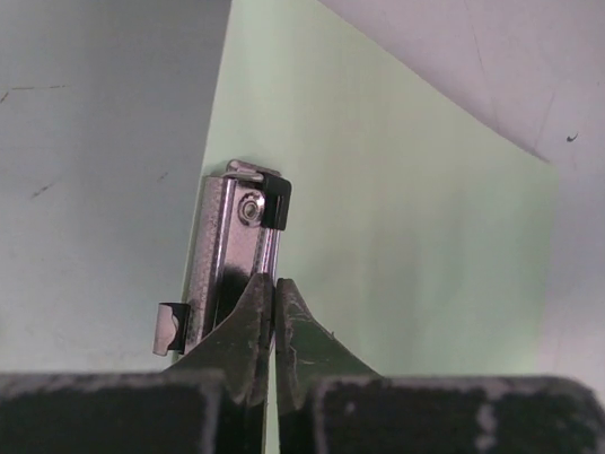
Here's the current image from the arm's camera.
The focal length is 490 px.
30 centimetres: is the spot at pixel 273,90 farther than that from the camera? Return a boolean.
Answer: false
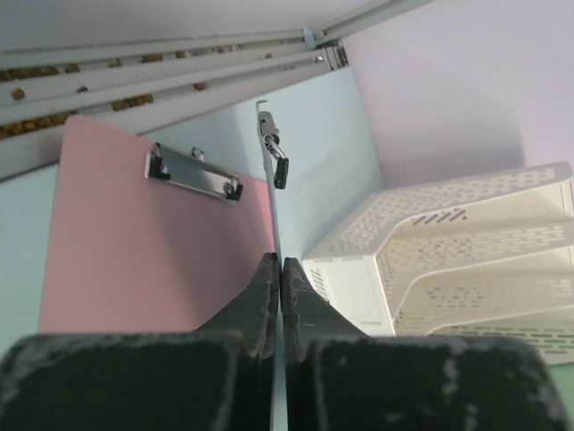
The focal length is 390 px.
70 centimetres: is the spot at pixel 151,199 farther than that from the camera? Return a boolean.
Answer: false
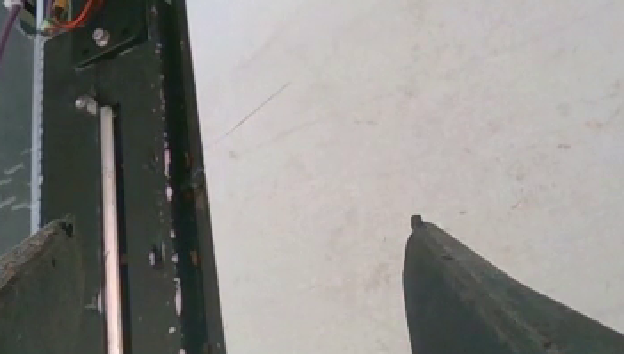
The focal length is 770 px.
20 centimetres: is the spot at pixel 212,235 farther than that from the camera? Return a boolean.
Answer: true
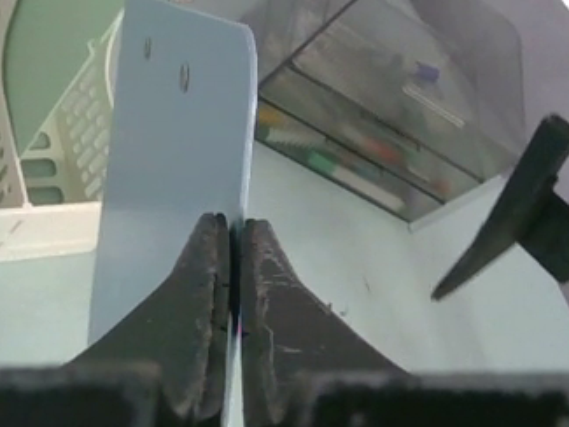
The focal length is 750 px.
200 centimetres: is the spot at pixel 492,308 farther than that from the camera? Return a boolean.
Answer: false
